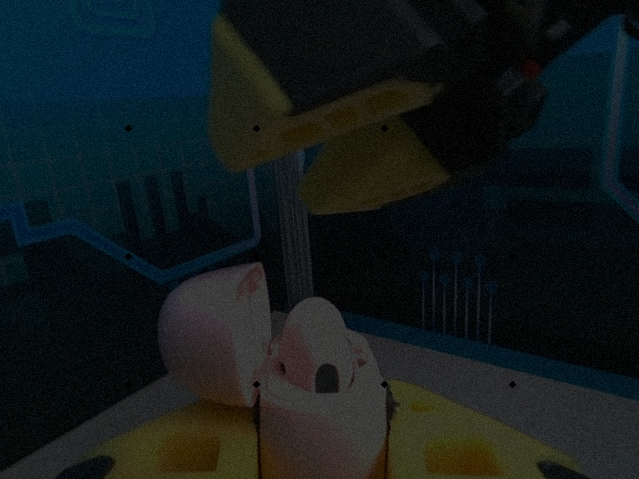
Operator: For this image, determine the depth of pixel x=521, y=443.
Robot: approximately 6.3 cm
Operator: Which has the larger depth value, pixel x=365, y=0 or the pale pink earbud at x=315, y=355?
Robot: pixel x=365, y=0
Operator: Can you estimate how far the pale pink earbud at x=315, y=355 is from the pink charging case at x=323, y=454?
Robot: approximately 1.3 cm
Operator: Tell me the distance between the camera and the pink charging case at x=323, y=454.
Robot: approximately 6.2 cm
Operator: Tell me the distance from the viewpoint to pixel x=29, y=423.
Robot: approximately 53.6 cm
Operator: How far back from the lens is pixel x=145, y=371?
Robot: approximately 66.1 cm
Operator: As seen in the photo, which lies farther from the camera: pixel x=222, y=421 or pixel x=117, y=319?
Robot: pixel x=117, y=319
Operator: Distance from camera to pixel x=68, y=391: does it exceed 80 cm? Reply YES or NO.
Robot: NO
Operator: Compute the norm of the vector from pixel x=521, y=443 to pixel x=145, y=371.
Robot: approximately 68.0 cm
